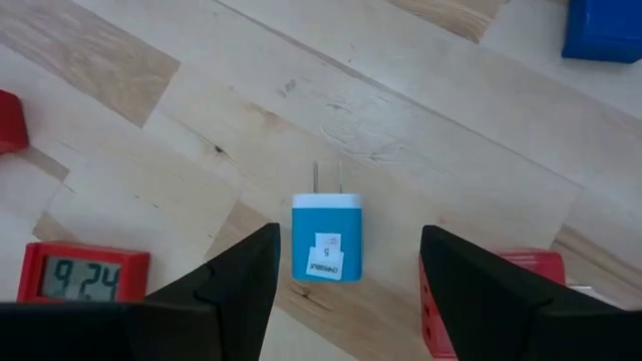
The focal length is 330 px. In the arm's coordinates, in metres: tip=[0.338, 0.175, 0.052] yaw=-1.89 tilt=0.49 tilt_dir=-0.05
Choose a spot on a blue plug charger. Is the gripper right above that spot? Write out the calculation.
Blue plug charger: pixel (326, 236)
Going straight down, the gripper lands at: (356, 232)
Error right in the picture ≈ -0.012 m
Error up in the picture ≈ -0.002 m
Picture right, in the arm's axes = (cos(yaw), sin(yaw)) = (cos(-1.89), sin(-1.89)) = (-0.314, -0.949)
Picture up, in the arm's axes = (-sin(yaw), cos(yaw)) = (0.949, -0.314)
Move = error right × picture right + error up × picture up = -0.012 × (-0.314, -0.949) + (-0.002) × (0.949, -0.314) = (0.002, 0.012) m
Target = tip + move = (0.338, 0.175) + (0.002, 0.012) = (0.340, 0.187) m
Length of the move = √(0.002² + 0.012²) = 0.012 m
Lined up (within 0.02 m)? 0.012 < 0.02, so yes
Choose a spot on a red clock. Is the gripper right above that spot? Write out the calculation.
Red clock: pixel (85, 273)
Going straight down, the gripper lands at: (356, 232)
Error right in the picture ≈ -0.146 m
Error up in the picture ≈ -0.024 m
Picture right, in the arm's axes = (cos(yaw), sin(yaw)) = (cos(-1.89), sin(-1.89)) = (-0.314, -0.949)
Picture up, in the arm's axes = (-sin(yaw), cos(yaw)) = (0.949, -0.314)
Move = error right × picture right + error up × picture up = -0.146 × (-0.314, -0.949) + (-0.024) × (0.949, -0.314) = (0.023, 0.146) m
Target = tip + move = (0.338, 0.175) + (0.023, 0.146) = (0.361, 0.321) m
Length of the move = √(0.023² + 0.146²) = 0.148 m
Lined up (within 0.02 m)? 0.148 ≥ 0.02, so no
